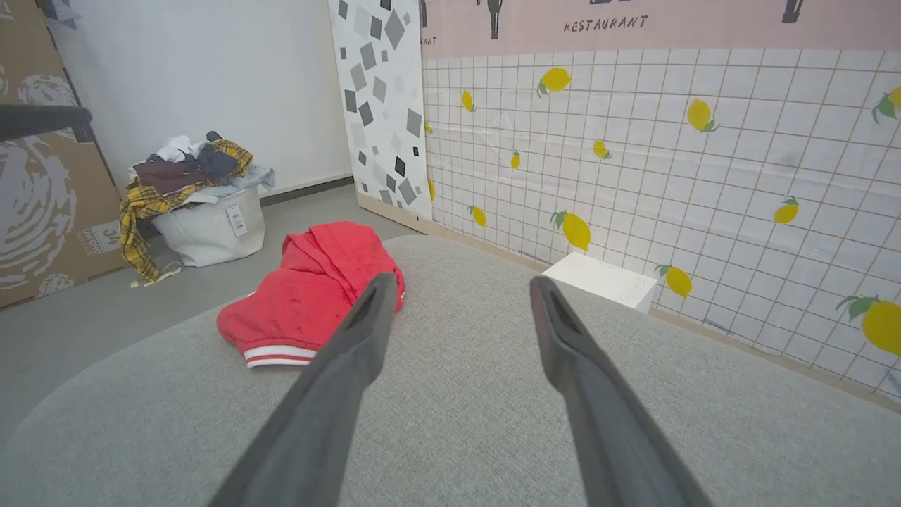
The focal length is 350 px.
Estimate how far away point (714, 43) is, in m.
0.604
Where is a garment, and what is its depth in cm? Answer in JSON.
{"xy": [279, 324], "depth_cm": 29.9}
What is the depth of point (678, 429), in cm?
23.4
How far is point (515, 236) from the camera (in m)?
1.093
